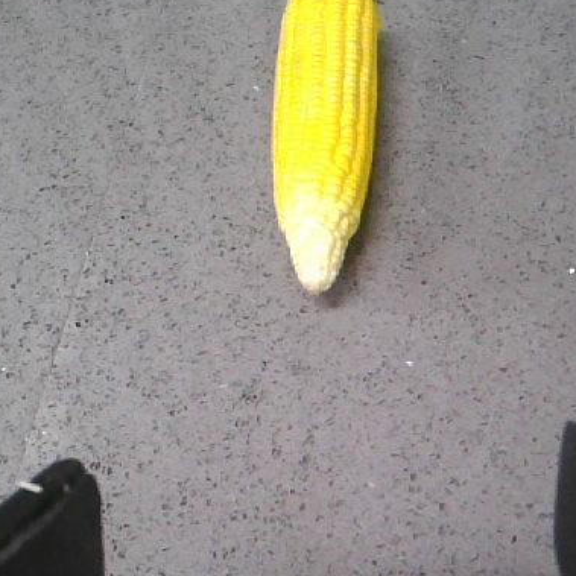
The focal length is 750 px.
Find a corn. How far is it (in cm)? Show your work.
Location: (325, 96)
Edges: (274, 128), (373, 133)
Size in pixels = sqrt((373 - 274)^2 + (133 - 128)^2) = 99 px
Real size ≈ 4.5 cm
Distance = focal length * real size / size in pixels = 750 * 4.5 / 99 = 34.1 cm
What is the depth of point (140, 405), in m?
0.301
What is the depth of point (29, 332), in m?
0.321
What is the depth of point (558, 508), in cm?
11.6
